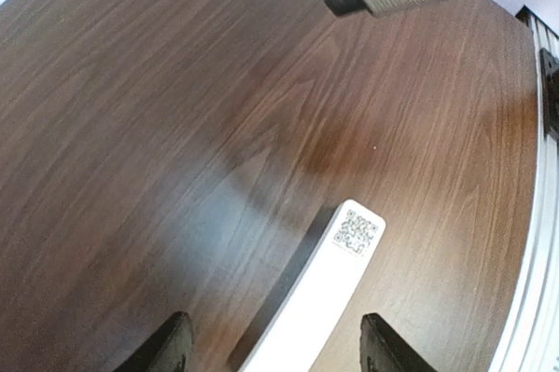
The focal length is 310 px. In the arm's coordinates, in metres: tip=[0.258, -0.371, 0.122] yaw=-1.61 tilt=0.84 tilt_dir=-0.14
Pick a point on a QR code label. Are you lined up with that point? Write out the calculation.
QR code label: at (355, 236)
Going straight down, the gripper lands at: (257, 312)
Gap right in the image ≈ 0.064 m
Gap up in the image ≈ 0.051 m
Image right, in the arm's axes = (cos(yaw), sin(yaw)) = (cos(-1.61), sin(-1.61)) = (-0.039, -0.999)
Image up, in the arm's axes = (-sin(yaw), cos(yaw)) = (0.999, -0.039)
Move = gap right * image right + gap up * image up = 0.064 * (-0.039, -0.999) + 0.051 * (0.999, -0.039) = (0.048, -0.066) m
New position = tip + move = (0.258, -0.371) + (0.048, -0.066) = (0.306, -0.437) m
Length of the move = sqrt(0.048^2 + (-0.066)^2) = 0.082 m
Lined up (within 0.02 m)? 0.082 >= 0.02, so no
